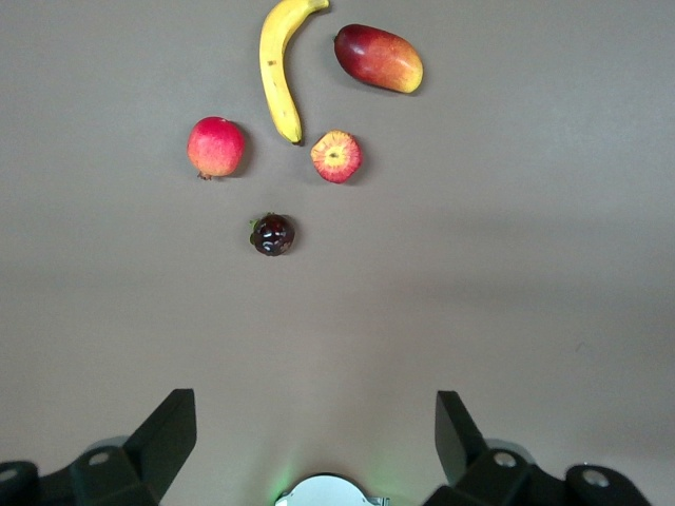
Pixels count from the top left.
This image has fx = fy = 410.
Camera view: the small dark glossy fruit seen at column 272, row 235 left or right of the gripper?
Answer: left
Looking down the gripper's axis, how far ahead of the tips is the small dark glossy fruit seen at column 272, row 235 in centimeters?
Answer: 41.6cm
